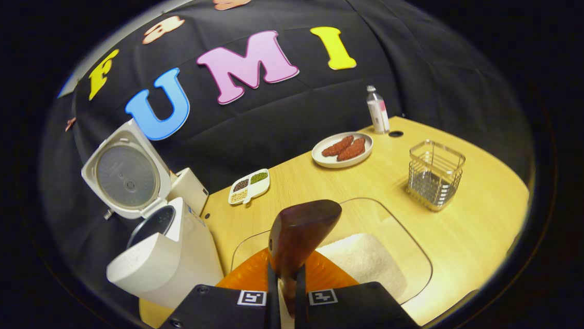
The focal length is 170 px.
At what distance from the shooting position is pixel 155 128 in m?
0.522

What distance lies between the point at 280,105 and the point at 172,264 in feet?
2.219

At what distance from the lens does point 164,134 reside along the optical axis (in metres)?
0.549

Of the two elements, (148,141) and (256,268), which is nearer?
(256,268)

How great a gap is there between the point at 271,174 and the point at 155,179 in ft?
1.306

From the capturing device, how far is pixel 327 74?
641 millimetres

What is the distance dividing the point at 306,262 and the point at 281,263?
25mm

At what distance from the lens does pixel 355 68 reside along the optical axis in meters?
0.655

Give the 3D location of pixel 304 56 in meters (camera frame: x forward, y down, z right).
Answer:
(0.584, -0.545, 0.063)

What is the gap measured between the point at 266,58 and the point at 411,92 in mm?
811

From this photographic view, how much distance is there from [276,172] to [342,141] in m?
0.278

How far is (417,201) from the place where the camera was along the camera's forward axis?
0.256 meters

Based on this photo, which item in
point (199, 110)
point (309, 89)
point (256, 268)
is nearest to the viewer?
point (256, 268)

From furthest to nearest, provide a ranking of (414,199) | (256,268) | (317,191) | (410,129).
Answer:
(410,129)
(317,191)
(414,199)
(256,268)

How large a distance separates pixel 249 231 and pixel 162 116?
0.636 m

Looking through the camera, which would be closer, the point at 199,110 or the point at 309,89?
the point at 199,110

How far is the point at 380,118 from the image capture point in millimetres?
514

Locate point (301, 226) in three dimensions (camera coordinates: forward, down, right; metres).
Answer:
(0.070, 0.032, 0.005)

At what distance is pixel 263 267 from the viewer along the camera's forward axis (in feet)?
0.298

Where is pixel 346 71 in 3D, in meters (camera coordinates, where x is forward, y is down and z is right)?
(0.655, -0.513, 0.269)

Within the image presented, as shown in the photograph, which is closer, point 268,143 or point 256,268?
point 256,268

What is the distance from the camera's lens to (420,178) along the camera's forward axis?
24.2cm

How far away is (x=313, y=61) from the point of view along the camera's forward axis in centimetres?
60.3
